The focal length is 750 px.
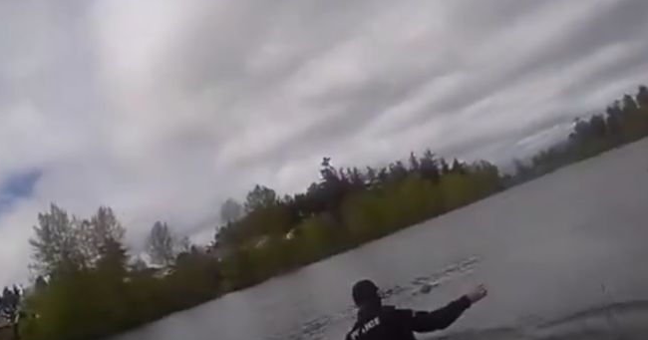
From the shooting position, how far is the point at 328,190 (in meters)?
10.6

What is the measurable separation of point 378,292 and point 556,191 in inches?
481

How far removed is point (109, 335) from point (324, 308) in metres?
4.87

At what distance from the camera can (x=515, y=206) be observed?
18709 mm

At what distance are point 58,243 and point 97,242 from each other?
548 mm

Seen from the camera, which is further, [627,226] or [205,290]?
[627,226]

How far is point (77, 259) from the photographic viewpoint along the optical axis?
10205 millimetres

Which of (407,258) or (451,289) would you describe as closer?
(451,289)

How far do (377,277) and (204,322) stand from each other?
3.89 meters

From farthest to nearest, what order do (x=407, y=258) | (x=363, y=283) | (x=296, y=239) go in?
(x=407, y=258) > (x=296, y=239) > (x=363, y=283)

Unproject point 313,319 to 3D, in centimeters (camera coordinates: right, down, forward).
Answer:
(-21, 295, 1450)

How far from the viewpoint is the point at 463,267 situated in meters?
15.1

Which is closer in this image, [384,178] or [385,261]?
[384,178]

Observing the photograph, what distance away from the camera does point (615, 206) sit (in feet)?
52.6

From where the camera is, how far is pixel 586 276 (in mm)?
11746

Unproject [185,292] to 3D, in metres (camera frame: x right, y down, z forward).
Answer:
(-2.00, 1.78, 10.67)

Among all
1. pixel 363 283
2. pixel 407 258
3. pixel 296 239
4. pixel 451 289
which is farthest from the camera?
pixel 407 258

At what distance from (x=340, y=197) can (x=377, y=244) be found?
201 centimetres

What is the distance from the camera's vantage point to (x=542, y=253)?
563 inches

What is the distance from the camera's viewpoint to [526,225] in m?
17.7

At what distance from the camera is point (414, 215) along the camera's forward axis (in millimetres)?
11155

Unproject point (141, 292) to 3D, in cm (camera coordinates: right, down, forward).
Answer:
(-268, 180, 1078)

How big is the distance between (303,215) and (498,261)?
5830mm
